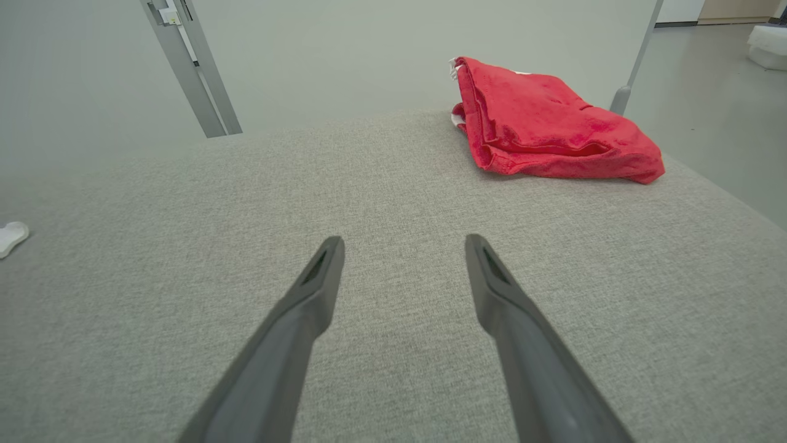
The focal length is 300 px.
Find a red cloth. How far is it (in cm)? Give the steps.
Position in the image: (539, 134)
Edges: (454, 109), (660, 154)
Size in the image = √((660 - 454)² + (154 - 109)²) = 211 px
Actual size ≈ 18.5 cm
Distance from the camera = focal length × actual size / size in the image = 300 × 18.5 / 211 = 26.3 cm
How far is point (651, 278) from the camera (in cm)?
17.3
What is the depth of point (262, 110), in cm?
65.0
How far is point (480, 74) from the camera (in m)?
0.277
